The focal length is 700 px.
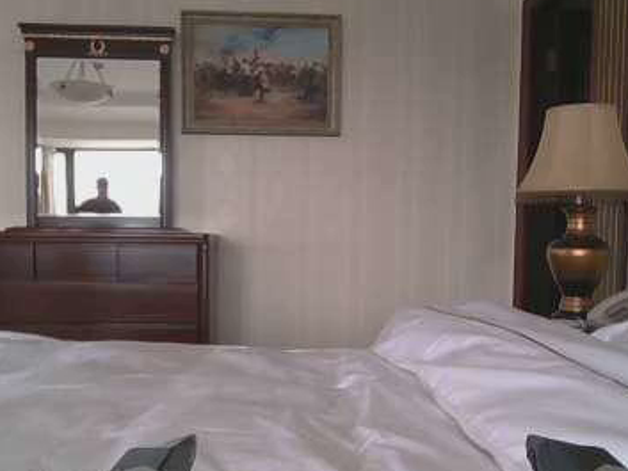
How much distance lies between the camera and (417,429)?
2.964 feet

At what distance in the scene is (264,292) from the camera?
11.717 ft

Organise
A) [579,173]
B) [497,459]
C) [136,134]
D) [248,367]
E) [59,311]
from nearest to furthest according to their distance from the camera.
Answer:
1. [497,459]
2. [248,367]
3. [579,173]
4. [59,311]
5. [136,134]

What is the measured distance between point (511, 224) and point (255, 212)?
1.336m

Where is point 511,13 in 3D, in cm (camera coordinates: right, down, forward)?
(101.8, -114.1, 364.8)

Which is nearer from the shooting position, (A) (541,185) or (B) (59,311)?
(A) (541,185)

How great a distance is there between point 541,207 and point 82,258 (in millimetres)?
2200

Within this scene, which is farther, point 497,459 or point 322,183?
point 322,183

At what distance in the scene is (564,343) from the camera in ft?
3.135

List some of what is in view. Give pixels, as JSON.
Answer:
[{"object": "mirror", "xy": [100, 143]}]

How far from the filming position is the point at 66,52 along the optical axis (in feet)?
11.363

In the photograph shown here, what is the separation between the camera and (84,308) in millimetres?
3040

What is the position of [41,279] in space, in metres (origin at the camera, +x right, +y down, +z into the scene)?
(-1.178, 0.196, 3.030)

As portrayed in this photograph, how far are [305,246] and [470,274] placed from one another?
87.9cm

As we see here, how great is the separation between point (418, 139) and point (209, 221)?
3.779 feet

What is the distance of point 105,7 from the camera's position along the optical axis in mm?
3532

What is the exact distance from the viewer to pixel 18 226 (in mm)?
3504

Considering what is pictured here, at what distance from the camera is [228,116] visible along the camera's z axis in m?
3.554
